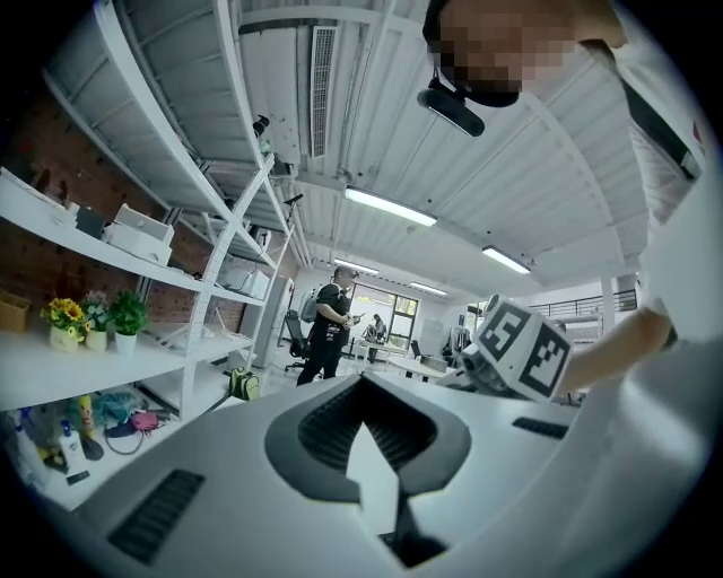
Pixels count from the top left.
Q1. Find the depth of the surface at [275, 332].
[A] 125cm
[B] 249cm
A1. B

Q2. how far away is the surface at [467, 248] from the camera in this shot
[A] 293cm
[B] 523cm
A2. A

Q3. Could you tell me how far apart the surface at [310, 245] and the surface at [380, 185] really are?
[A] 285cm
[B] 512cm
[C] 920cm
A3. A

Q4. Tell me the distance from the viewpoint to the surface at [287, 155].
[A] 307cm
[B] 144cm
[C] 67cm
A4. B

Q5. When you look at this picture and think about how far things are from the camera, which would you say is nearer, the surface at [288, 292] or the surface at [380, 185]?
[A] the surface at [288, 292]
[B] the surface at [380, 185]
A5. B

Q6. How far away does the surface at [215, 241] sit from the point where this was shot?
[A] 259cm
[B] 78cm
[C] 142cm
A6. B

Q7. Looking at this photo, what's the depth of the surface at [310, 245]?
[A] 3067cm
[B] 1606cm
[C] 841cm
[D] 440cm
A7. D

Q8. Estimate the distance that separates the surface at [215, 241] and the surface at [287, 155].
[A] 65cm
[B] 133cm
A8. B

